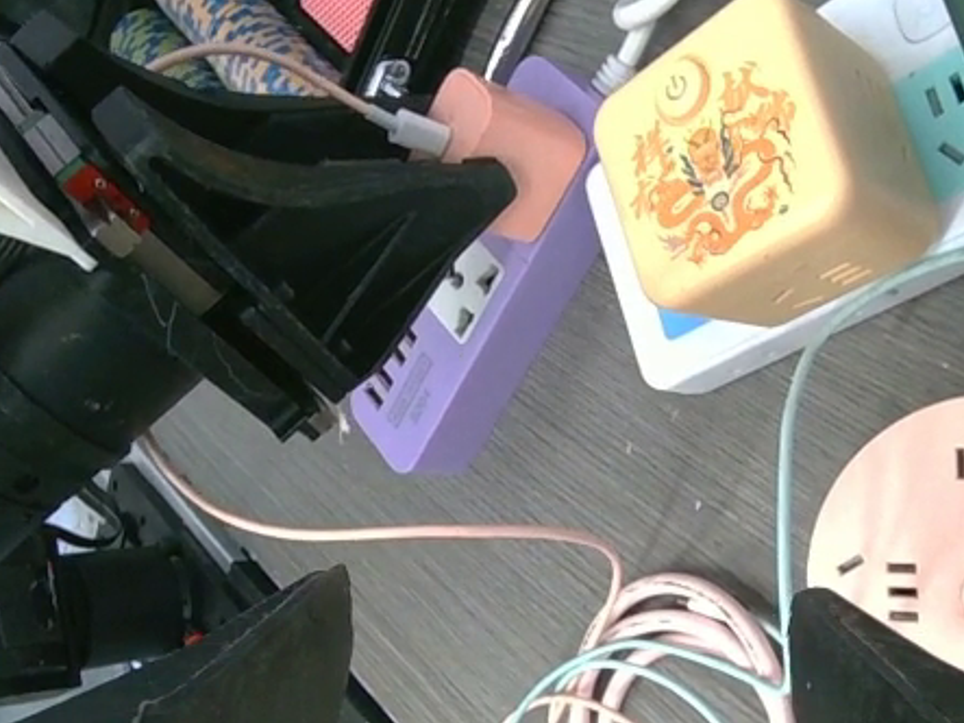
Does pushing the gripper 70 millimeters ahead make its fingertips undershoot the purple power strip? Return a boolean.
True
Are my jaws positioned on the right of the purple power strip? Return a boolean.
True
